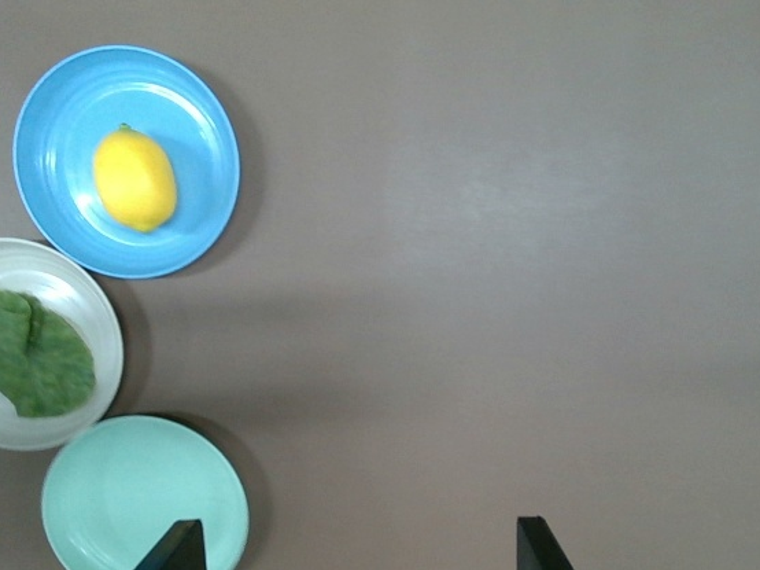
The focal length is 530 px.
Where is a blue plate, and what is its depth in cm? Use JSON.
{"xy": [102, 88], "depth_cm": 46.6}
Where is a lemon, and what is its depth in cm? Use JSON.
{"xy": [133, 172], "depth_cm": 43.1}
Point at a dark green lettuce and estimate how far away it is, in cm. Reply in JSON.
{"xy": [32, 356], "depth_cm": 50.0}
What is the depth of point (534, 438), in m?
0.531
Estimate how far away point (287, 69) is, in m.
0.476
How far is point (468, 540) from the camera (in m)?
0.547
